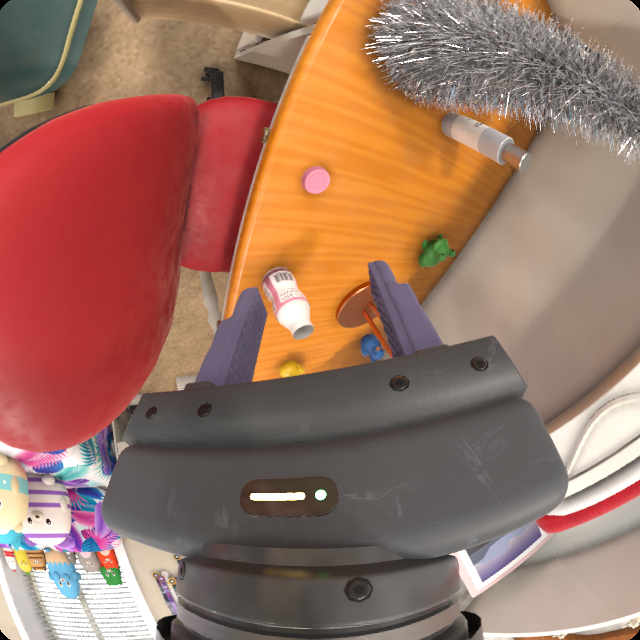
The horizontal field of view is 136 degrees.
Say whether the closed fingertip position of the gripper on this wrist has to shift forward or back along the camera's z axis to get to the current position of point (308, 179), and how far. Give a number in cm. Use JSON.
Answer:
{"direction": "forward", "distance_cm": 12.0}

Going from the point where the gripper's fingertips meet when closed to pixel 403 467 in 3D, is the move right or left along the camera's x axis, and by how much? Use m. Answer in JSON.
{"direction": "right", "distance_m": 0.018}

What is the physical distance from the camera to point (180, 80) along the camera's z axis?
531 millimetres

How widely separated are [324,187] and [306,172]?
0.096ft

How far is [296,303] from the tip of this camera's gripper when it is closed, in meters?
0.179

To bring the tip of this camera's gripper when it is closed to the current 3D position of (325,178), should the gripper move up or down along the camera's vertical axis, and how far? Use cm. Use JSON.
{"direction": "up", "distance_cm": 14.5}

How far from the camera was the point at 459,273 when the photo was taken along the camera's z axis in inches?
22.44

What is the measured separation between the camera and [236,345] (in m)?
0.108

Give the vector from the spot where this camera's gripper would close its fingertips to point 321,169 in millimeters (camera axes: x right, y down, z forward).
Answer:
(5, -151, 117)

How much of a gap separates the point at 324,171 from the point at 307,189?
0.029 m

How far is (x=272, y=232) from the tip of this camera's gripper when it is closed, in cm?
19.9

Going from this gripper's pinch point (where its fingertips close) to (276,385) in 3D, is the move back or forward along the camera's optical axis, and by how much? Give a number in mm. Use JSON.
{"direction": "back", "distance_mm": 85}

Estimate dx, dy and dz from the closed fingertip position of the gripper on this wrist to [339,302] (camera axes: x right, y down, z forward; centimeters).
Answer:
(3.9, -1.5, 35.1)

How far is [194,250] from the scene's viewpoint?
1.816ft

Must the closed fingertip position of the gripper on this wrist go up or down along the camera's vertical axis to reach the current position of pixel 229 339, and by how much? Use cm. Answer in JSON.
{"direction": "down", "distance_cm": 2.6}

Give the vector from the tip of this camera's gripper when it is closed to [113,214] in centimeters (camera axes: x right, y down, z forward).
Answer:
(-16.8, -7.0, 1.3)

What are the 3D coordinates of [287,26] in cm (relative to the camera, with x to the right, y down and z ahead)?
(-5.5, -49.6, 25.4)

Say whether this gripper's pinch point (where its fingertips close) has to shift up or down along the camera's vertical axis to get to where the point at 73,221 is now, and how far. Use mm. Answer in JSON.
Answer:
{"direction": "up", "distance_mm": 52}

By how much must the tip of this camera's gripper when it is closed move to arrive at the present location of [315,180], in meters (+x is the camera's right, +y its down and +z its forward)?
(-0.002, -0.140, 0.125)

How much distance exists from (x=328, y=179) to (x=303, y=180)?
0.098 ft
